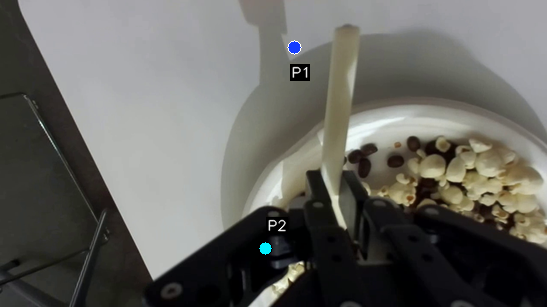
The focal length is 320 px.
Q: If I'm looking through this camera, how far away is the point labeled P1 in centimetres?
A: 22.0 cm.
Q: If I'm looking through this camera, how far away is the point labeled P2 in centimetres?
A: 11.3 cm.
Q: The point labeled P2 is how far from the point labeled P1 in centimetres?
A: 15.3 cm.
